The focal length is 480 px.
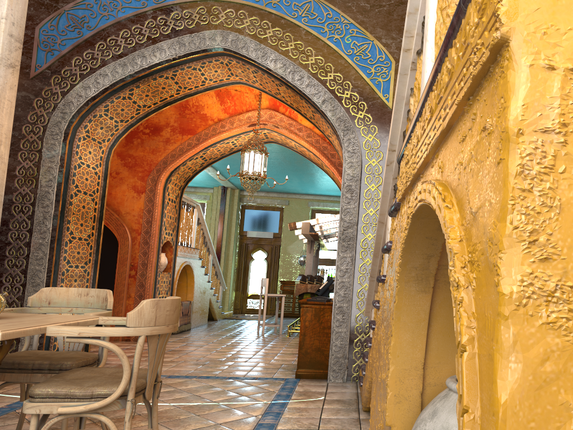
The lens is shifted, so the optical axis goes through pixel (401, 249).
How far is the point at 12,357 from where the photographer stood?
345cm

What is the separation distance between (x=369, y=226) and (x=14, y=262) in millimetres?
4497

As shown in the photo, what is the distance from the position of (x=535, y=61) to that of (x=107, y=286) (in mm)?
11138

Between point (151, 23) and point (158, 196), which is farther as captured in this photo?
point (158, 196)

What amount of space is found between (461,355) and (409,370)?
4.46 feet

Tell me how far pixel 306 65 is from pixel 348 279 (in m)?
3.03

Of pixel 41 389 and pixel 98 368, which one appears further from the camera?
pixel 98 368

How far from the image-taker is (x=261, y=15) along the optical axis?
21.6 ft

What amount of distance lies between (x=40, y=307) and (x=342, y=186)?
359cm

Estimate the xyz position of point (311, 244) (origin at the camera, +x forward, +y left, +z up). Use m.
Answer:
(12.10, 2.29, 0.12)

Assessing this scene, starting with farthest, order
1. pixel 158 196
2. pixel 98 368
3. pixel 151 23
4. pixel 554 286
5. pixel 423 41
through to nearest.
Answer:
pixel 158 196 > pixel 151 23 > pixel 98 368 > pixel 423 41 > pixel 554 286

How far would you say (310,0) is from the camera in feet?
21.8

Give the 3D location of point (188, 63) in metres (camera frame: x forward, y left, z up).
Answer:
(6.59, 2.98, 2.56)

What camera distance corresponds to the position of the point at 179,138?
947 centimetres

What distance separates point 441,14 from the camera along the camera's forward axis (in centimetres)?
208

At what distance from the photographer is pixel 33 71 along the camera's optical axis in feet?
20.3

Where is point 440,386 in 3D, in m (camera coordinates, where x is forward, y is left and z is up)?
(2.22, -0.19, -0.64)

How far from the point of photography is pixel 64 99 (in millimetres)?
6147

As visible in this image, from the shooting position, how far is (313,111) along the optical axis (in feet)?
22.6

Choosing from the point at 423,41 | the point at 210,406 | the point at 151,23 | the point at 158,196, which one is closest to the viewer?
the point at 423,41

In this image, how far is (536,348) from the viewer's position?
749 millimetres

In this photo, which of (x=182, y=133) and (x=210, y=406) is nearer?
(x=210, y=406)

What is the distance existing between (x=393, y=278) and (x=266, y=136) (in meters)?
8.65
